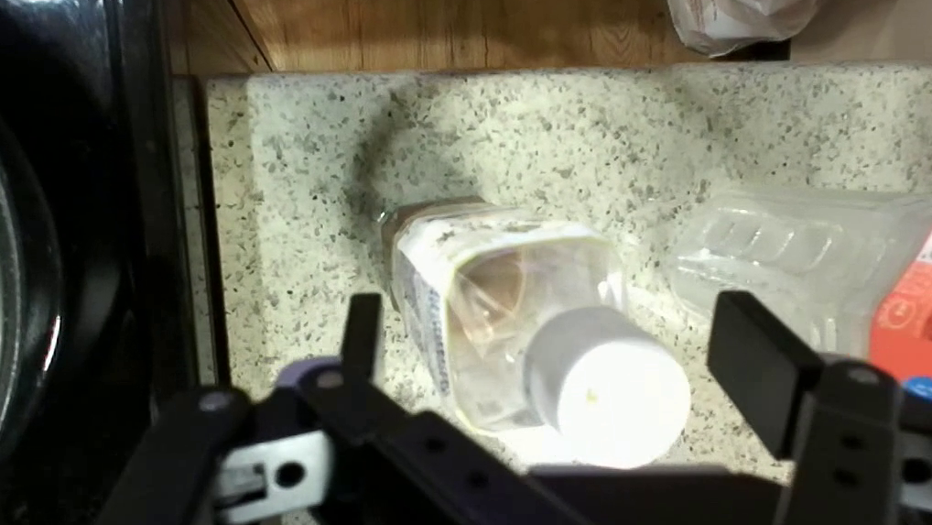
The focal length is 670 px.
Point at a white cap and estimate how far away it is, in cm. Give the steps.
Position in the image: (605, 377)
Endpoints: (552, 319), (661, 454)
Apparent size = √((661 - 552)² + (454 - 319)²) = 174 px
Real size ≈ 3.7 cm
Depth = focal length · real size / apparent size = 670 · 3.7 / 174 = 14.2 cm
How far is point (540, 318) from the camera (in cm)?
16.4
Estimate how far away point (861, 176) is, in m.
0.377
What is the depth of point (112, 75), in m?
0.267
